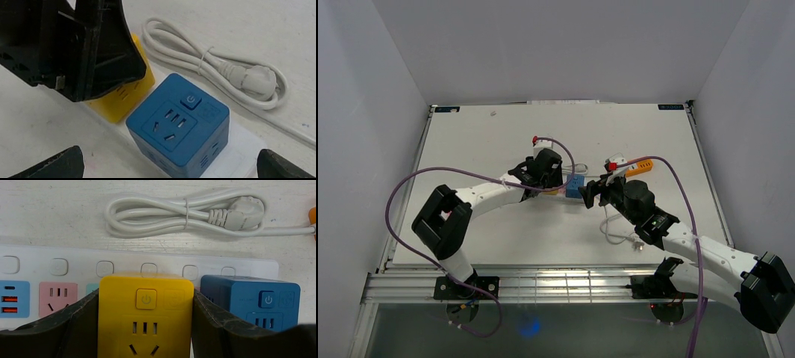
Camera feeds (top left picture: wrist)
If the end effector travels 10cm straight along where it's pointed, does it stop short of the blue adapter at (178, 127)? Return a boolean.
false
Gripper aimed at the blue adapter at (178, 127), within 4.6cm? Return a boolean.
false
